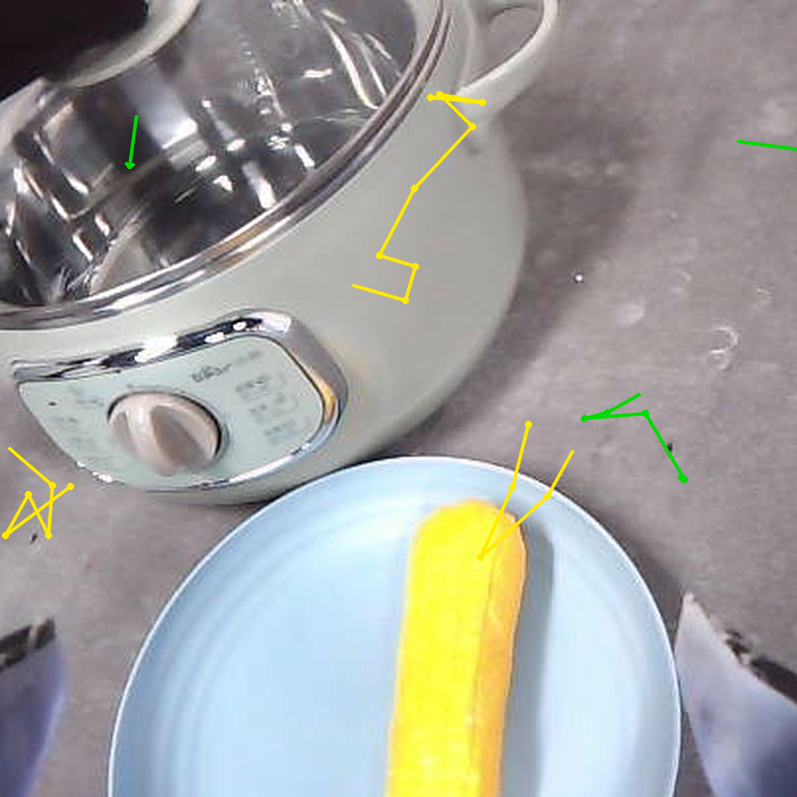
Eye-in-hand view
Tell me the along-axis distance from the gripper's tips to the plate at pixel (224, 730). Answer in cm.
16.5 cm

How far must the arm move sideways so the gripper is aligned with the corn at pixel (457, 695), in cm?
2.5 cm to the right

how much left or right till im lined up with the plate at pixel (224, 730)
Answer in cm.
5.8 cm to the left

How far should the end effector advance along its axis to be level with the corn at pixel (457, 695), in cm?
11.8 cm

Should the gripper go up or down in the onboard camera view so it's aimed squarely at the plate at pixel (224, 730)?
Down

